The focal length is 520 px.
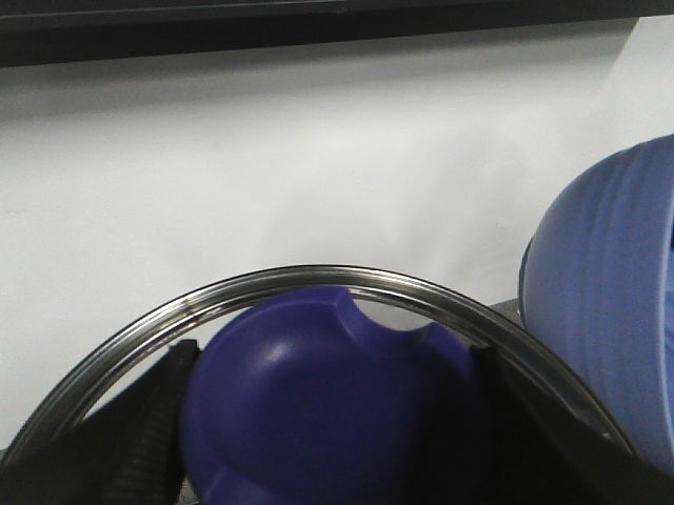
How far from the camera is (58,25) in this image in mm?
226

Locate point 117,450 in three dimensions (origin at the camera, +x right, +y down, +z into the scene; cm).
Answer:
(-3.4, 3.4, 8.1)

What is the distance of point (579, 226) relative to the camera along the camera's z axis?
238mm

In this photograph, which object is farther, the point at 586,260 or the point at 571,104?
the point at 571,104

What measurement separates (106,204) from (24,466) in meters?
0.300

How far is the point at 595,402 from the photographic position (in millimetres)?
165

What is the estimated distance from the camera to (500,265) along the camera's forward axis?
539 millimetres

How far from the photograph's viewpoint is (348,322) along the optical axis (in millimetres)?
121

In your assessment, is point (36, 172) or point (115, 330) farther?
point (115, 330)

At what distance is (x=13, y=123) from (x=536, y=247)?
29.4cm

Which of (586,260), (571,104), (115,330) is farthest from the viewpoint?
(571,104)

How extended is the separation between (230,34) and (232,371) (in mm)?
197

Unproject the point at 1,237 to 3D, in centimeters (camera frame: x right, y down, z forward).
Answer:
(-21.0, 0.3, 32.8)

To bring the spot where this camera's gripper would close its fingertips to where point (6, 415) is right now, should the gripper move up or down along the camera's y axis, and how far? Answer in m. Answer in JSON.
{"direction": "down", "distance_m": 0.107}

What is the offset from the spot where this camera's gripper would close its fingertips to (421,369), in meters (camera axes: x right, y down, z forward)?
(0.019, -0.003, -0.003)

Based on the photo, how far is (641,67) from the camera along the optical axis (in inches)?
18.75

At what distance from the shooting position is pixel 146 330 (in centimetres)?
16.9

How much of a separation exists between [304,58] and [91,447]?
0.309 m

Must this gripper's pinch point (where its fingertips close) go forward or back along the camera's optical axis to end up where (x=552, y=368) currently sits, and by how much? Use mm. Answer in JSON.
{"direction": "forward", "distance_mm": 57}

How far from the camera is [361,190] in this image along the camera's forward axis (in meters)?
0.420

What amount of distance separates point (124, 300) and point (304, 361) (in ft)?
1.011

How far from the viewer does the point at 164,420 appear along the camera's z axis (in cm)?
10.0

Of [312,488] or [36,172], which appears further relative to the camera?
[36,172]

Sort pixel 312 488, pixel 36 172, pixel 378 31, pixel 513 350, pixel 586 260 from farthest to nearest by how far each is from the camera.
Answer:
pixel 36 172 > pixel 378 31 > pixel 586 260 > pixel 513 350 > pixel 312 488

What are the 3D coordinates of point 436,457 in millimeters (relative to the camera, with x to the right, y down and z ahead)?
(20, 45, 105)

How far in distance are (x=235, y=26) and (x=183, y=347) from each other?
19.2cm

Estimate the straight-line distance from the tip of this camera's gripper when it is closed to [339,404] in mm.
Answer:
6
